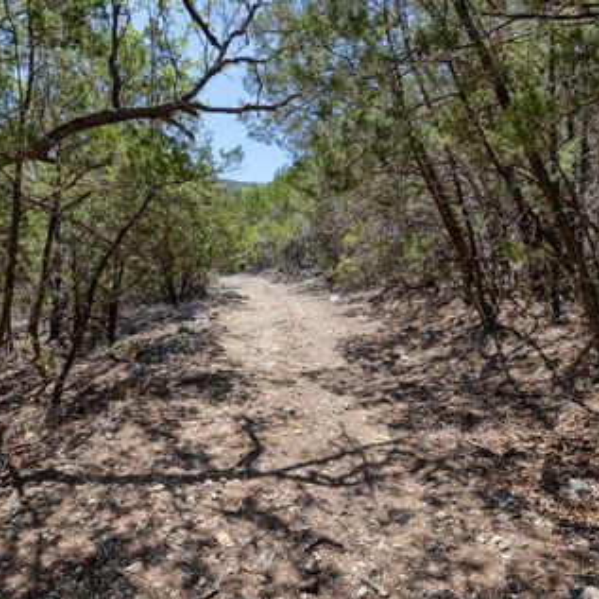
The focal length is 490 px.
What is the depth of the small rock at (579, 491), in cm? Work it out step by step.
Edge pixels: (560, 489), (593, 489)
Actual size ~ 26.3 cm
Size in pixels = 593 - 560 = 33 px
Distance = focal length * actual size / size in pixels = 490 * 26.3 / 33 = 390.5 cm
